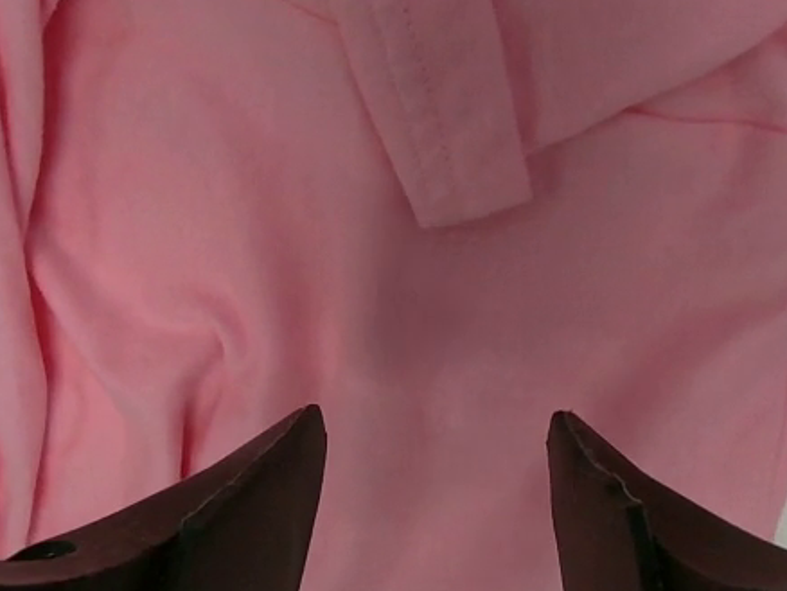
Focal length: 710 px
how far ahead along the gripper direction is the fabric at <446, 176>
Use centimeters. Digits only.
5.7
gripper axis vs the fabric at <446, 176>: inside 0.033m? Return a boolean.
True
